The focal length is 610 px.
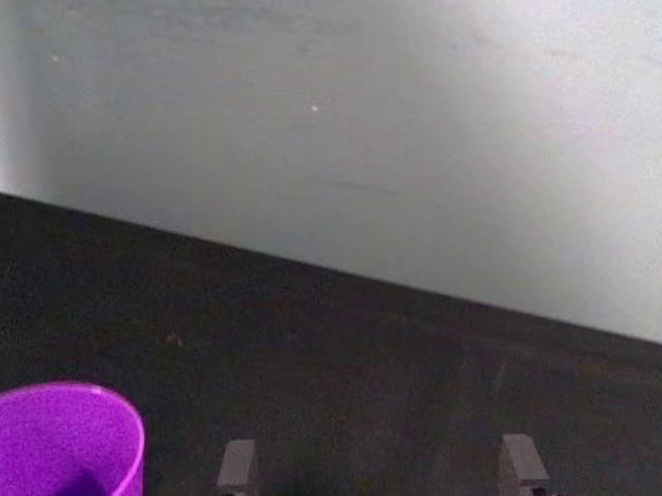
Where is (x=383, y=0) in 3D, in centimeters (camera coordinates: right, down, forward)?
(5.6, -26.6, 64.1)

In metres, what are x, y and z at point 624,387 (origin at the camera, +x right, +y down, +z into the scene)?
(0.160, 0.076, 0.328)

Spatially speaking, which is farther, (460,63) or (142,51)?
(142,51)

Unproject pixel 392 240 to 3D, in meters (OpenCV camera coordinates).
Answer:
(0.077, -0.010, 0.760)

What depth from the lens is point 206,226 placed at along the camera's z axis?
34.14 inches

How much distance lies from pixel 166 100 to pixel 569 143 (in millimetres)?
508

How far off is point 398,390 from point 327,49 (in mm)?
473

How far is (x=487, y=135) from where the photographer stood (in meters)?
0.659

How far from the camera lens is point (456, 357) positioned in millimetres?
350

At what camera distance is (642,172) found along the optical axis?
614 millimetres

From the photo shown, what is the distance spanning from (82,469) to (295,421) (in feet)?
0.399

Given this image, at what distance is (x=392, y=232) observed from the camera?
0.755 meters

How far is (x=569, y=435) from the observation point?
0.297 metres

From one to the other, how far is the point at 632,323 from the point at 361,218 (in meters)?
0.339

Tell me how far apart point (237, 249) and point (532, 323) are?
0.220 meters

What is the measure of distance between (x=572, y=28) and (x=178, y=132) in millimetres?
503

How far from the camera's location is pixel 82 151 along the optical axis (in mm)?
904

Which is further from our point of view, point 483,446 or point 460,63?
point 460,63

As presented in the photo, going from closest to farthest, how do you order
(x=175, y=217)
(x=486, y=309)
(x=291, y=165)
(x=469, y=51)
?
(x=486, y=309) → (x=469, y=51) → (x=291, y=165) → (x=175, y=217)

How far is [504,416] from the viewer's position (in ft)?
1.011

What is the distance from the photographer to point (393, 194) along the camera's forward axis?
0.731 m

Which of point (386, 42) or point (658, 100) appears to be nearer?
point (658, 100)

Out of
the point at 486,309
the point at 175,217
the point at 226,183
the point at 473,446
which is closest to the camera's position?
the point at 473,446
